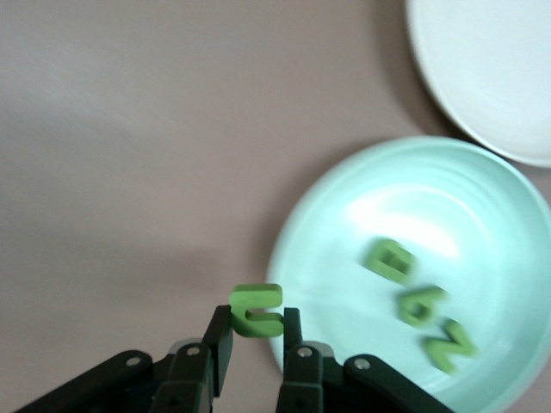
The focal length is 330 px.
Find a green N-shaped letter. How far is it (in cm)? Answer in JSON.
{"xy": [247, 297], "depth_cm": 14.3}
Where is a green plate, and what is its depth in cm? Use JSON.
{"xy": [471, 219], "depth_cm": 23.4}
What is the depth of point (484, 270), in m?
0.24
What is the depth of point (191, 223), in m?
0.21
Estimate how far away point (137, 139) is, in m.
0.20
